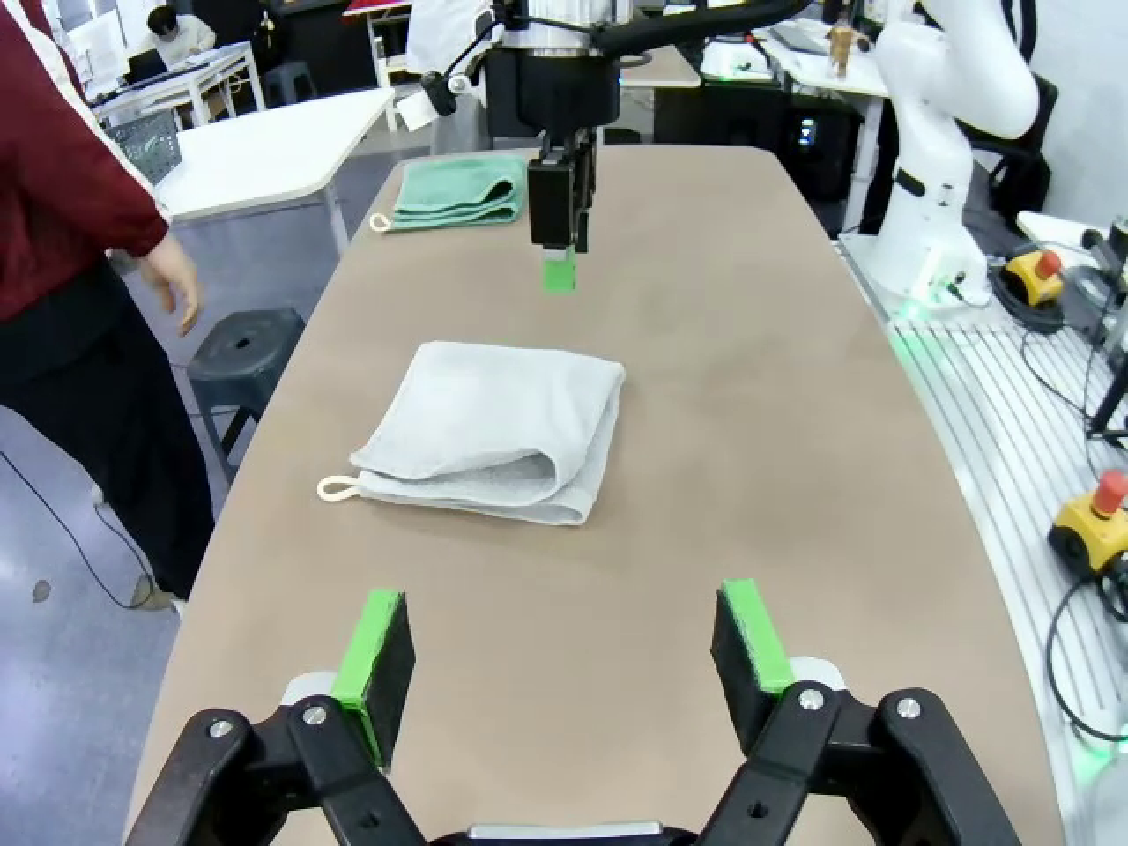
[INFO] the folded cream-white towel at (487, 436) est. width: 19.3 cm.
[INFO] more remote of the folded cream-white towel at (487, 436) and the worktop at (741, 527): The folded cream-white towel.
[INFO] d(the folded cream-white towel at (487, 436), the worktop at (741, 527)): 21.1 cm.
